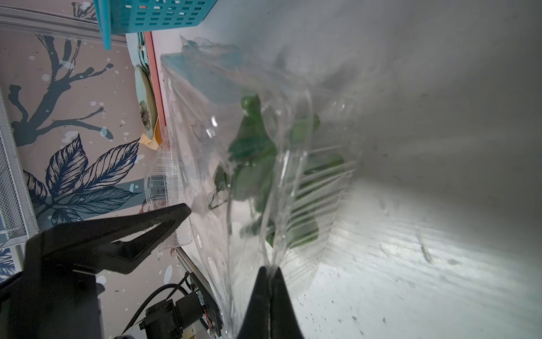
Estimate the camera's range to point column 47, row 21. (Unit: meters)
0.541 meters
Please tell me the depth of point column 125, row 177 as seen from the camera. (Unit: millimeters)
661 millimeters
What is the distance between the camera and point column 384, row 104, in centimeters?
10.2 centimeters
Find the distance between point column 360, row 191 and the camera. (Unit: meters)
0.123 meters
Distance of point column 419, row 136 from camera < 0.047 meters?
nope
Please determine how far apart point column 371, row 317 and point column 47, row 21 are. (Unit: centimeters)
94.8 centimeters
